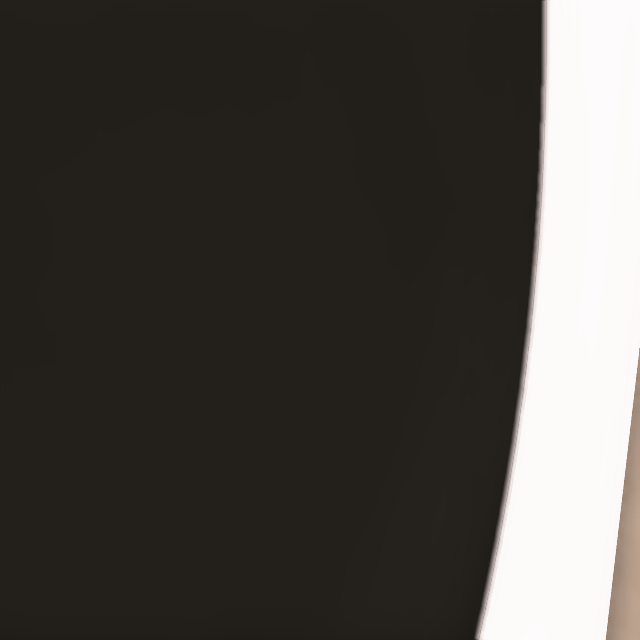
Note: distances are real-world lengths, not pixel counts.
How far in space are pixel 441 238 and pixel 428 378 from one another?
8.5cm

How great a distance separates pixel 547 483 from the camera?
1.03 inches

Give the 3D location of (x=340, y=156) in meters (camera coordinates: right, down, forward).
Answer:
(0.008, -0.064, 0.183)

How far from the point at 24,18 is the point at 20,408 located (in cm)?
7.7

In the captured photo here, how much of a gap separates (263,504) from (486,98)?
0.302 m

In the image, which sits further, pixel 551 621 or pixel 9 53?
pixel 9 53

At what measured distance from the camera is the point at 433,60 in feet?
0.804

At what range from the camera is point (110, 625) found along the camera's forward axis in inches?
4.64

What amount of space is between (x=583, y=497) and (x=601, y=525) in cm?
7.2

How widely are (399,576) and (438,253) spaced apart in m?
0.192

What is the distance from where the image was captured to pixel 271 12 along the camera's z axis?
14.4 cm

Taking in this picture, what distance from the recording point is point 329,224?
7.11 inches

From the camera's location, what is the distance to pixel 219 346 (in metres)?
0.139

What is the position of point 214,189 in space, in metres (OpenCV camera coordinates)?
(-0.030, -0.037, 0.132)

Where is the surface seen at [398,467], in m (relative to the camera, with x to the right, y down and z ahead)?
(0.044, 0.082, 0.257)

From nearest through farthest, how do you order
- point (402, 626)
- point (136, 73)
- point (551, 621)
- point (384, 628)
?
1. point (551, 621)
2. point (136, 73)
3. point (384, 628)
4. point (402, 626)

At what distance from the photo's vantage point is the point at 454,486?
345 millimetres

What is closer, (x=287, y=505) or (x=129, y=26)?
(x=129, y=26)

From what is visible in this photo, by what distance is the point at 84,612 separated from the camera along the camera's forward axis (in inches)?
4.40

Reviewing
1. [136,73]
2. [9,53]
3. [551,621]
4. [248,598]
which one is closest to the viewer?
[551,621]

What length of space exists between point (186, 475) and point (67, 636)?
4.4 cm

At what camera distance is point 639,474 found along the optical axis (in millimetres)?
1185

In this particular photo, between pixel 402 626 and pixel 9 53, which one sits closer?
pixel 9 53
